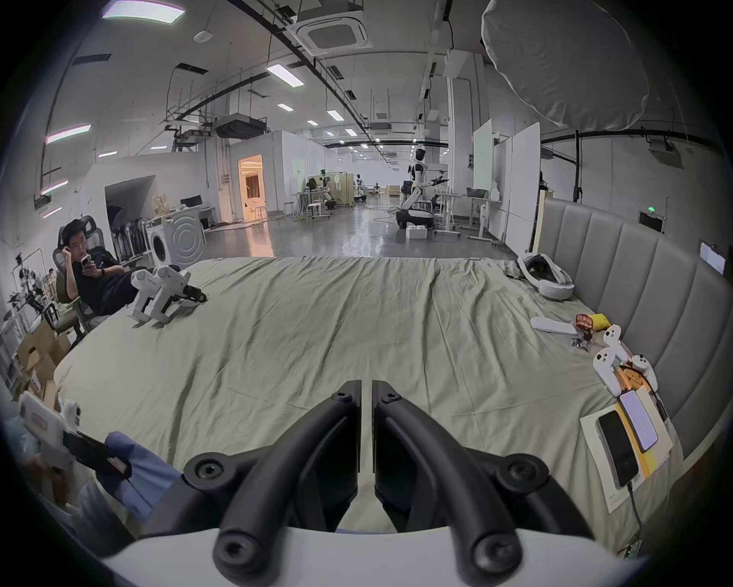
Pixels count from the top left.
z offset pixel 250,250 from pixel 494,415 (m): 3.2
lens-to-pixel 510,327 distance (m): 0.5
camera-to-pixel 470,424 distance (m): 0.3
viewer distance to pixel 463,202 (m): 4.5
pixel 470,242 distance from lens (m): 3.2
